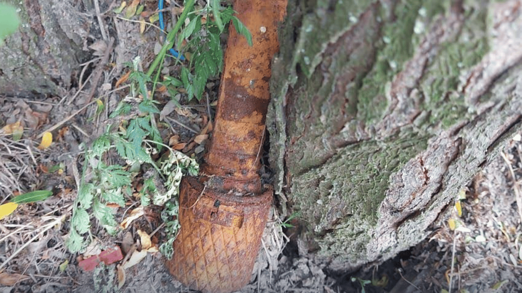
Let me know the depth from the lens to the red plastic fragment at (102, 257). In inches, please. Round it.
Maybe 14 in.

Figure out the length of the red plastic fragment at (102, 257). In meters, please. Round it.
Looks like 0.03 m.

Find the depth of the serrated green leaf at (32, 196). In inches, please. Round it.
It's about 13 in away.

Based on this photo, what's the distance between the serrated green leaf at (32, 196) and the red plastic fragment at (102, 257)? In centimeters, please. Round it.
About 5 cm.

